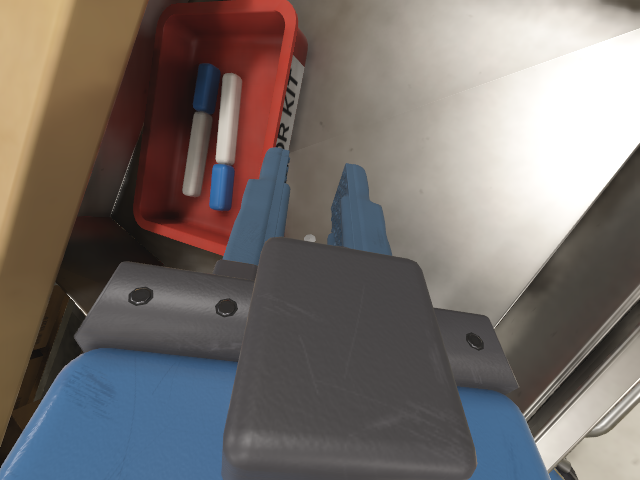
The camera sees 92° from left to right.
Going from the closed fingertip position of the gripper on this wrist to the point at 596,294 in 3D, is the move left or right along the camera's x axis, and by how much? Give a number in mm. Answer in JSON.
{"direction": "right", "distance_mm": 125}

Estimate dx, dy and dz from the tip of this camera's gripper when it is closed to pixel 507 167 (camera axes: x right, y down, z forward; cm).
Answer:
(13.8, -2.2, 6.4)

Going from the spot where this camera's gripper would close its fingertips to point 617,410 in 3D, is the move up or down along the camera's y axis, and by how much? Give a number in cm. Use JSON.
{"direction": "down", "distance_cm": 11.7}

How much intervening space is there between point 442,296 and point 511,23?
0.20 meters

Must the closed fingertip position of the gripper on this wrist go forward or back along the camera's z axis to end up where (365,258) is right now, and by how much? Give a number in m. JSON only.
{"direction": "back", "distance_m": 0.098}

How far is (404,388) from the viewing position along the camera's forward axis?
4.1 centimetres

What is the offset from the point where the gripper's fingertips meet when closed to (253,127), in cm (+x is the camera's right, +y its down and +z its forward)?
(-6.0, -7.8, 14.0)

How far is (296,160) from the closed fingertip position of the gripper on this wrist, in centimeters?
13.7

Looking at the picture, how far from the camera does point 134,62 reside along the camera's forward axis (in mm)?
316

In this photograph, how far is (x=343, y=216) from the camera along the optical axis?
0.393 ft

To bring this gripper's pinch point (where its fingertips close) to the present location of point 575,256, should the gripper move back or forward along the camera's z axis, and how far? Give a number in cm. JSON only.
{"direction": "forward", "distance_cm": 2.2}

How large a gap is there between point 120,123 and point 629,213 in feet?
1.42

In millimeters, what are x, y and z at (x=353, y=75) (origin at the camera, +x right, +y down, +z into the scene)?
(28, -139, 260)

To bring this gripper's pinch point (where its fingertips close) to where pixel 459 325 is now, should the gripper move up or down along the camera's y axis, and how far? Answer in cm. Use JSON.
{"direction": "down", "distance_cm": 5.2}

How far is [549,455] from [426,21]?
0.909 feet

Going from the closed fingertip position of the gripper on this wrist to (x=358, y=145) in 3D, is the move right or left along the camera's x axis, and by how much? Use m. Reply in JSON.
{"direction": "right", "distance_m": 0.037}

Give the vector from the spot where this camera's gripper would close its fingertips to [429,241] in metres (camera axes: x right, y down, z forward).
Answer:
(0.090, 0.031, 0.086)

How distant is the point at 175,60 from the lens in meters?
0.31

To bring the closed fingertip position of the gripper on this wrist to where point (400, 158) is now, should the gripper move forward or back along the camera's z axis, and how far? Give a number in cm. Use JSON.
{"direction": "forward", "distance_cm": 9.2}

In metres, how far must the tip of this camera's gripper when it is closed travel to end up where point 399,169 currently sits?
0.12
